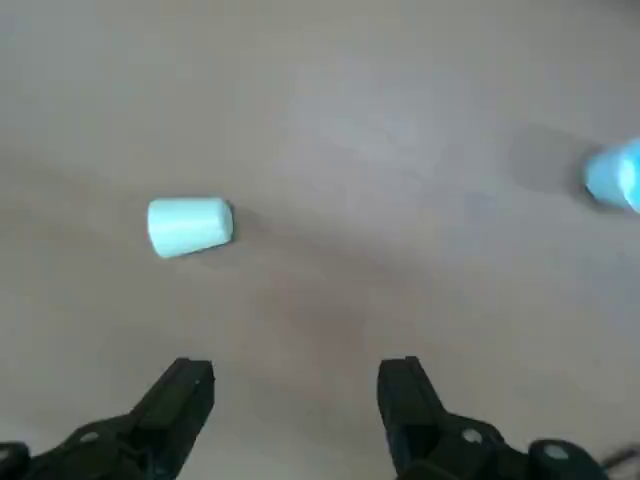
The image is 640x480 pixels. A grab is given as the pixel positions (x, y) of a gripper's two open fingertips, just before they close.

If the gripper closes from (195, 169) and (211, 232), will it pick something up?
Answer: No

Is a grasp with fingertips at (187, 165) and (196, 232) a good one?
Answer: No

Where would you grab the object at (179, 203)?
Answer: [[185, 192], [199, 255]]

